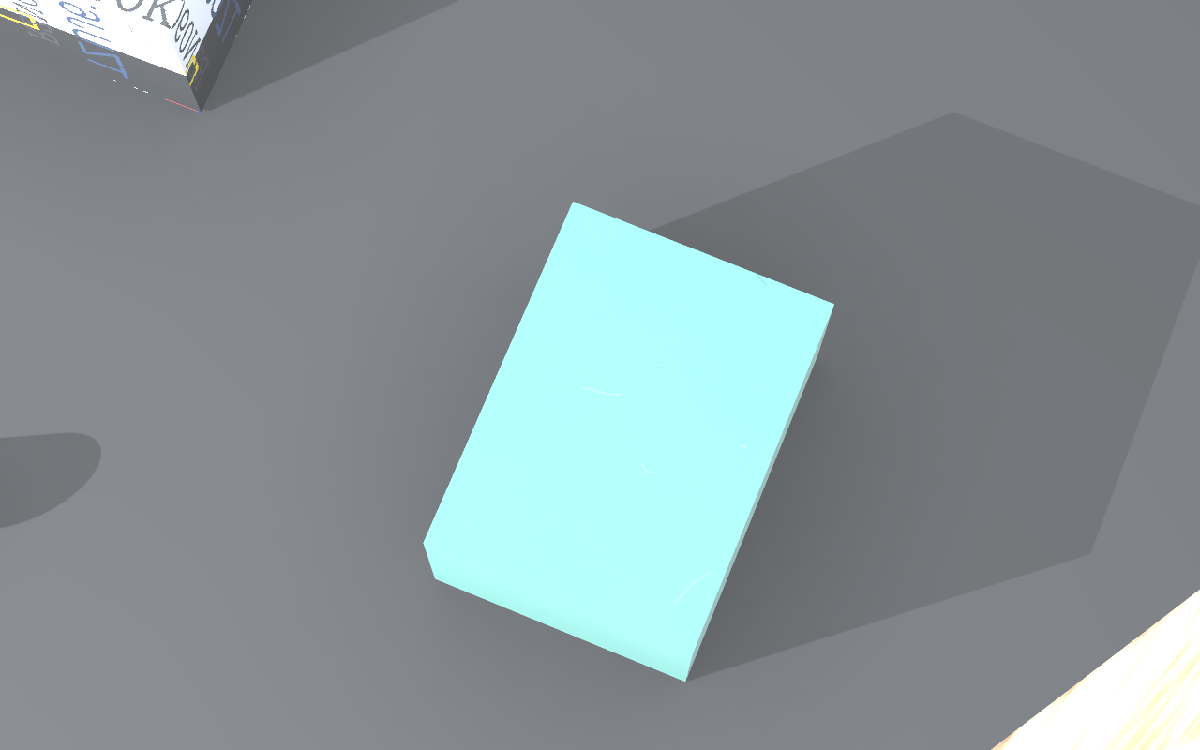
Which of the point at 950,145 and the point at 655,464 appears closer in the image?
the point at 655,464

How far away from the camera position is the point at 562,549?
419mm

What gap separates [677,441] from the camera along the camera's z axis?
1.391 feet

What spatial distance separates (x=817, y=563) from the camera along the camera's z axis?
0.452 meters

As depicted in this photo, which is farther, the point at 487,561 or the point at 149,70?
the point at 149,70

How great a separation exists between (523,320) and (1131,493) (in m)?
0.116

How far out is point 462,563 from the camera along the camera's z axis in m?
0.423

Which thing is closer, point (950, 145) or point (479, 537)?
point (479, 537)

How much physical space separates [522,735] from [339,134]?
118 millimetres

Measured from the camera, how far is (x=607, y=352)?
42.8cm

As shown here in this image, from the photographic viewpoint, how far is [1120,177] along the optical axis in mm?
471

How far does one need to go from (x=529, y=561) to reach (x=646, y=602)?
0.021 metres

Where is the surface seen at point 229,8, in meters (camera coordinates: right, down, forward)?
(-0.069, -0.068, 0.466)

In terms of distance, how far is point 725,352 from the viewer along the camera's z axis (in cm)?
42.8

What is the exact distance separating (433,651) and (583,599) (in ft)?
0.140

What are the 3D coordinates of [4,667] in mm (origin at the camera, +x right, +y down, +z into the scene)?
(-106, 52, 447)

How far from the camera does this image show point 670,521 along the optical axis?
16.55 inches
